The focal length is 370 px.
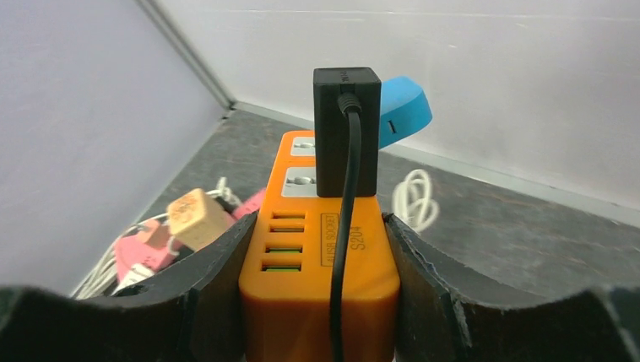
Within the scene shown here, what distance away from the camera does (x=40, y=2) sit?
2.008 ft

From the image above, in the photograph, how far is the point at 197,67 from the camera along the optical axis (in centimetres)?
82.4

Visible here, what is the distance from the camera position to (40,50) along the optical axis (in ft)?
2.06

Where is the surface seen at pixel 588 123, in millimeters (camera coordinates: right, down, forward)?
(277, -59, 369)

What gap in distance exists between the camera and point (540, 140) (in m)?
0.43

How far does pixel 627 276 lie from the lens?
37.6 centimetres

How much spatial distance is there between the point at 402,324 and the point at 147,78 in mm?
808

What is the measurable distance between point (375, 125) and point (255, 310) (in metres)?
0.08

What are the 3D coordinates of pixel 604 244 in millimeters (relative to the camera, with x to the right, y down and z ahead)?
(320, 71, 401)

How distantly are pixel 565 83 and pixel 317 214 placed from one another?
34.1 cm

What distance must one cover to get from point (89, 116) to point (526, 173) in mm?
772

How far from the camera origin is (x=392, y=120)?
0.21 meters

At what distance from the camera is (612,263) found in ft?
1.27

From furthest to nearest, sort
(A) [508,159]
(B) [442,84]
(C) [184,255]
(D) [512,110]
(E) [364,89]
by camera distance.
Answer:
(C) [184,255]
(A) [508,159]
(B) [442,84]
(D) [512,110]
(E) [364,89]

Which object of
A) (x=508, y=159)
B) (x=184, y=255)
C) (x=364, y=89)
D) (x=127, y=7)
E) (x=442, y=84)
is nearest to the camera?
(x=364, y=89)

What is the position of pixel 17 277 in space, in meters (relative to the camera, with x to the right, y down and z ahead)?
(-0.583, 0.186, 0.705)

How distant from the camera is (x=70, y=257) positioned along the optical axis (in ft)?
2.51

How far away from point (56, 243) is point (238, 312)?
0.81m

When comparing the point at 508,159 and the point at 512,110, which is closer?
the point at 512,110

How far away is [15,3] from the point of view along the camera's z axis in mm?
591

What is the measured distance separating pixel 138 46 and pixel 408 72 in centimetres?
56.9

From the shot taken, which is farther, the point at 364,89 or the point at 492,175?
the point at 492,175
